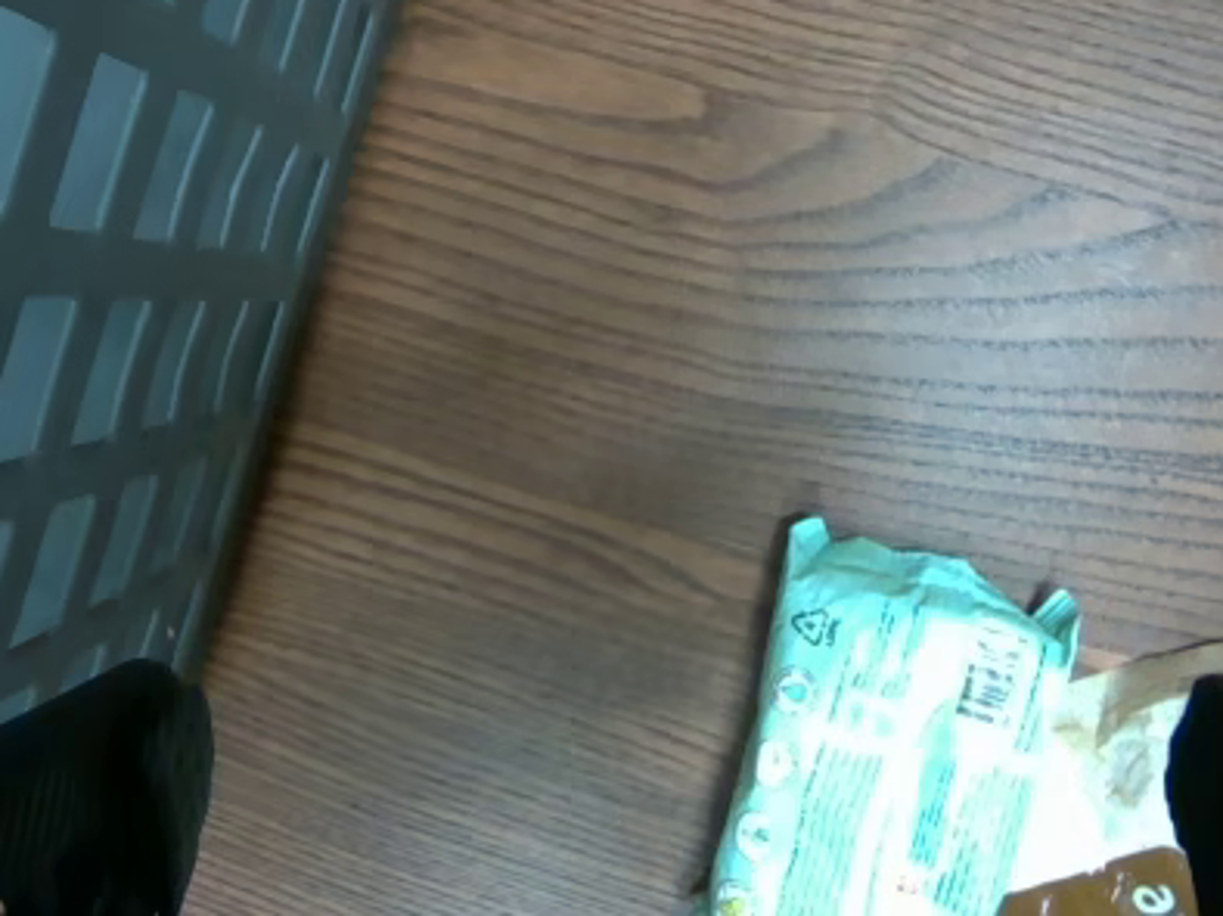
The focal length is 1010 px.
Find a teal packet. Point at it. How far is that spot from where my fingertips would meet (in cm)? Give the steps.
Where the fingertips would meet: at (663, 722), depth ≈ 9.5 cm
Teal packet: at (914, 675), depth ≈ 25.7 cm
Ahead = object depth − fingertip depth = 25.7 − 9.5 = 16.2 cm
Right of the fingertips ≈ 6.2 cm
Down from the fingertips ≈ 4.5 cm
Total distance = √(ahead² + right² + down²) = √(16.2² + 6.2² + 4.5²) = 17.9 cm
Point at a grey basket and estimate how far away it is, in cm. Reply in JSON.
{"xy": [38, 7], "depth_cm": 13.0}
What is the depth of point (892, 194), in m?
0.278
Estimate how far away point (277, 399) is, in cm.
28.6
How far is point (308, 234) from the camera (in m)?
0.267
